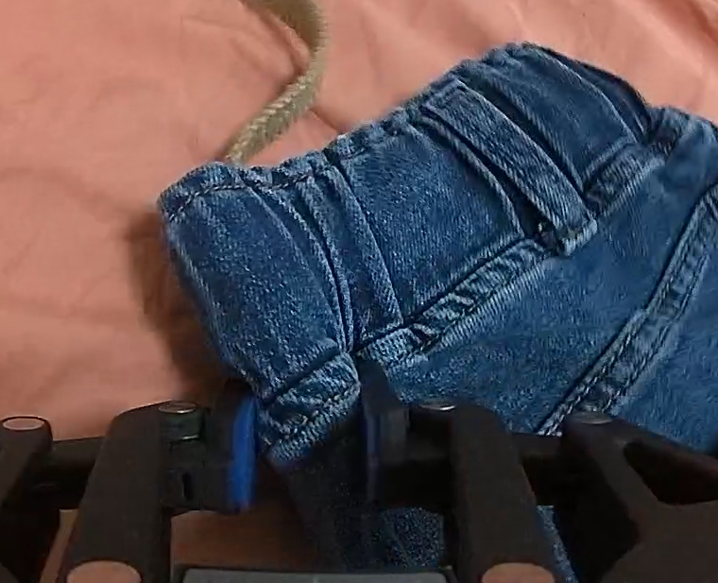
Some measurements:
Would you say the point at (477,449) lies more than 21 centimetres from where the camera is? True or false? false
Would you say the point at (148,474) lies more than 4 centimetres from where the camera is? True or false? true
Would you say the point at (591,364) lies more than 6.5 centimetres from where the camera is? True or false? true
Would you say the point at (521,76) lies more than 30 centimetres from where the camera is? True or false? false
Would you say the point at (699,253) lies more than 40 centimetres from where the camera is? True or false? false
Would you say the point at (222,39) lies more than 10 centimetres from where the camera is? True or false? true
